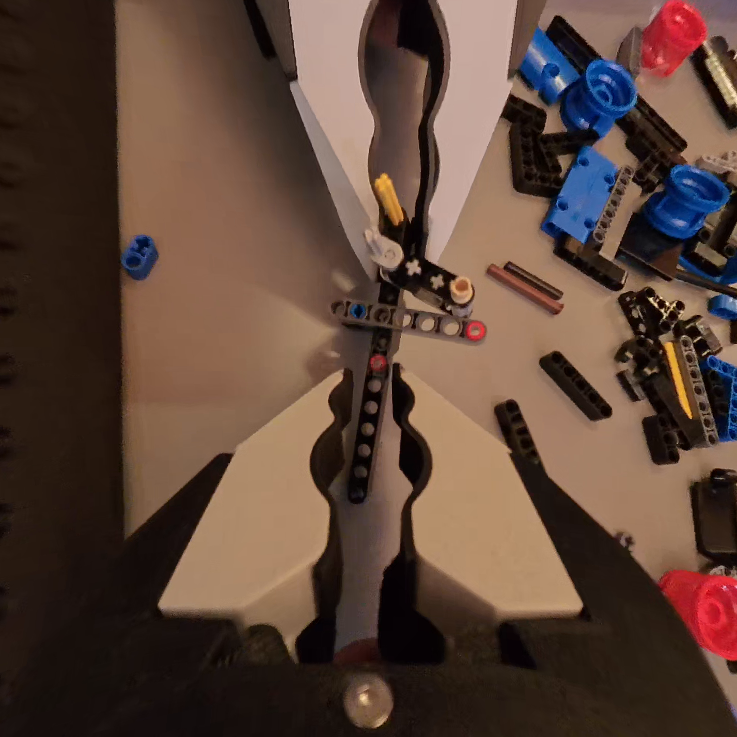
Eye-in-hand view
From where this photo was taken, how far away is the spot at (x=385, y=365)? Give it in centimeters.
14.7 cm
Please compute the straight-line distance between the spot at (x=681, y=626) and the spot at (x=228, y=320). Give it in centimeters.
15.8 cm
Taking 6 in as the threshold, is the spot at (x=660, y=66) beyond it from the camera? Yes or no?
yes
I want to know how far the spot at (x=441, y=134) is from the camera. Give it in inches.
5.5 in
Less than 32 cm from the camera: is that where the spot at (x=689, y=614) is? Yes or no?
yes
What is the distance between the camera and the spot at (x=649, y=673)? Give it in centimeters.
5.1 cm
